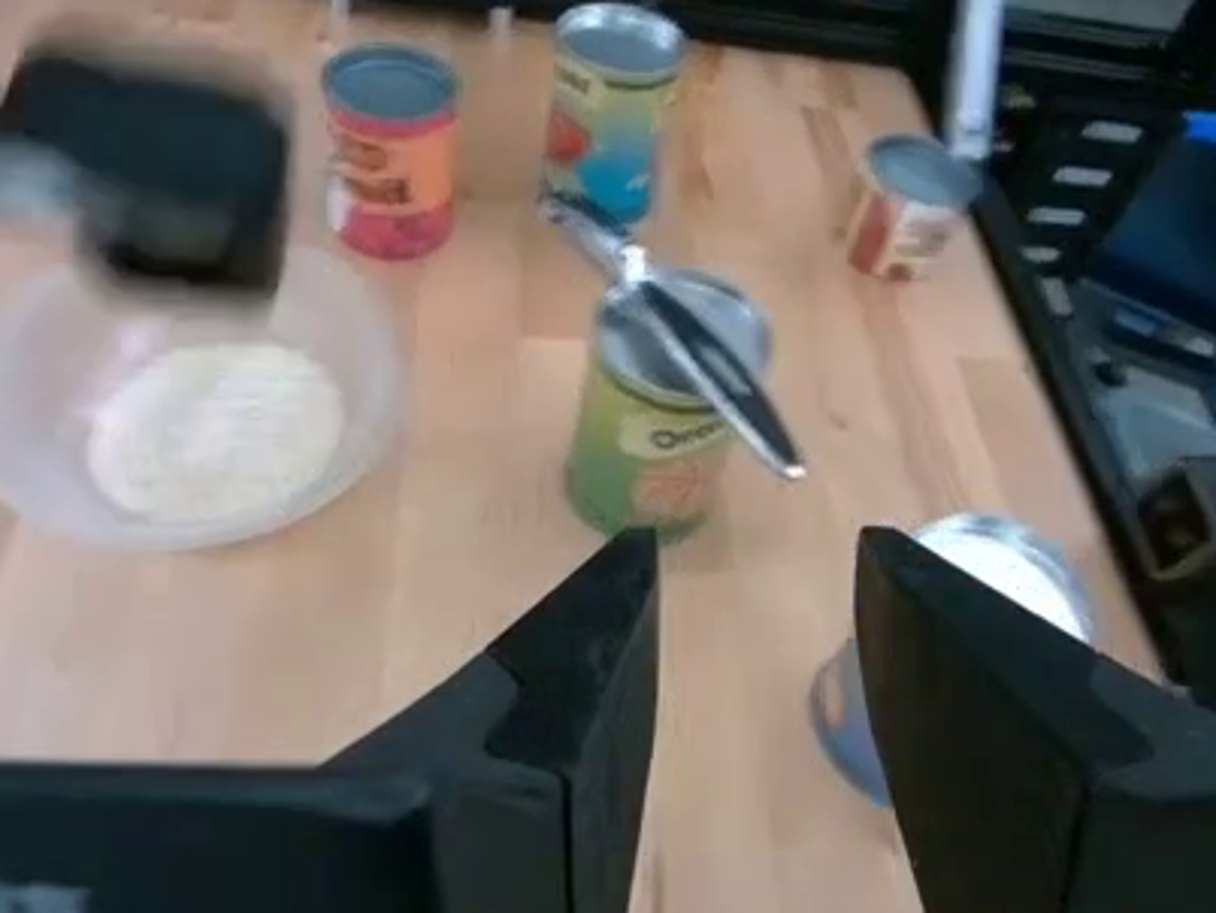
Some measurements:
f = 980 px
> If you packed items into a bag while scanning the picture left to right, would the green can @ (648, 433) go in after the silver-topped can @ (993, 548)?
No.
> Is it correct to say that the orange can @ (918, 185) sits farther from the camera than the green can @ (648, 433)?
Yes.
> If this image were projected onto a thin screen and watched from behind the screen, would the green can @ (648, 433) appear to the right or left of the silver-topped can @ (993, 548)?
Right.
> If you rotated this photo by 180 degrees, would the orange can @ (918, 185) be the higher of the two, compared with the green can @ (648, 433)?
No.
> If a grayscale depth render shows close things white and distant things black, which would be whiter, the orange can @ (918, 185) or the silver-topped can @ (993, 548)?
The silver-topped can.
> If each object's y is its pixel distance from the top edge of the image, which is nearer zero, the silver-topped can @ (993, 548) or the orange can @ (918, 185)?
The orange can.
